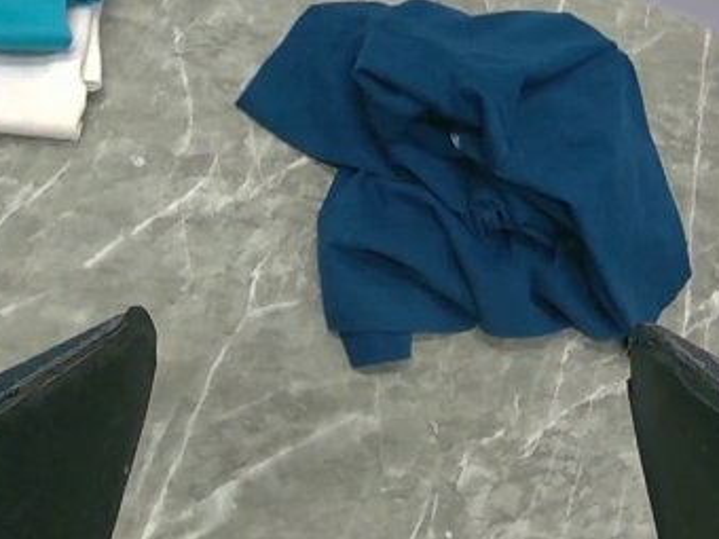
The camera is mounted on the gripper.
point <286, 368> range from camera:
436 mm
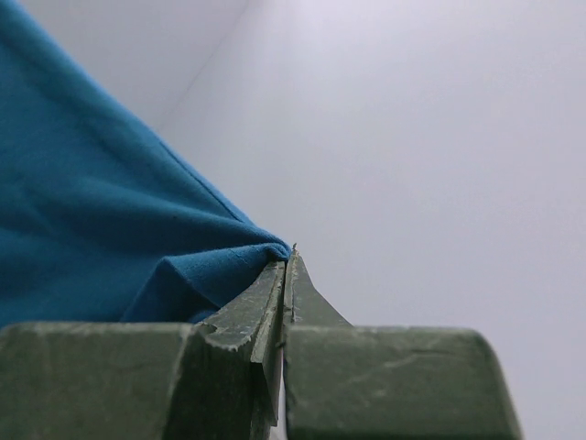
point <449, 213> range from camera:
631 mm
